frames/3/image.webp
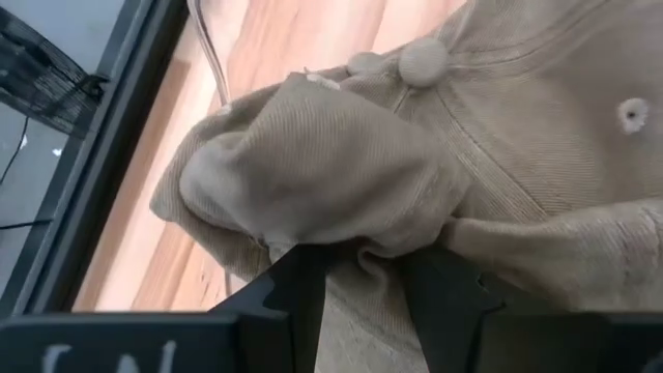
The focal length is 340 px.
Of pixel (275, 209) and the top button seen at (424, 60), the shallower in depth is pixel (275, 209).
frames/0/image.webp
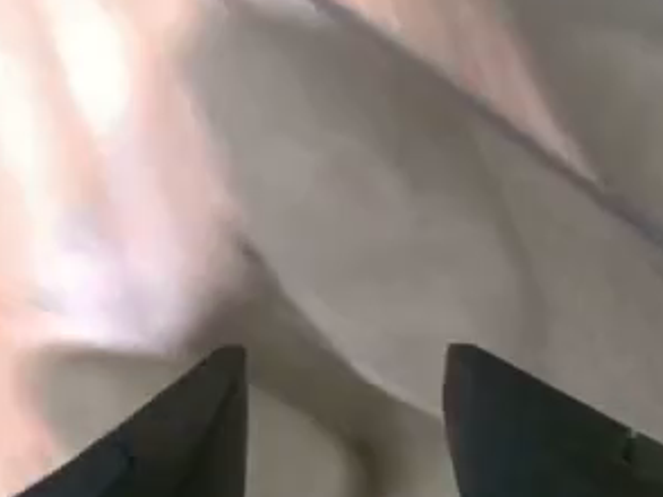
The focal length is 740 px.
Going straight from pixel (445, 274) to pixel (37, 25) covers 18 cm.
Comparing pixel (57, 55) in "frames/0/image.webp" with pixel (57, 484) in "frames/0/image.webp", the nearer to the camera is pixel (57, 484) in "frames/0/image.webp".
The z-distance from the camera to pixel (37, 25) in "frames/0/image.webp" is 26 cm.
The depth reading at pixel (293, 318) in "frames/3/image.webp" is 6 cm.
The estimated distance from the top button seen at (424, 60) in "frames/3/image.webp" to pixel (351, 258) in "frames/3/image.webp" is 7 cm.
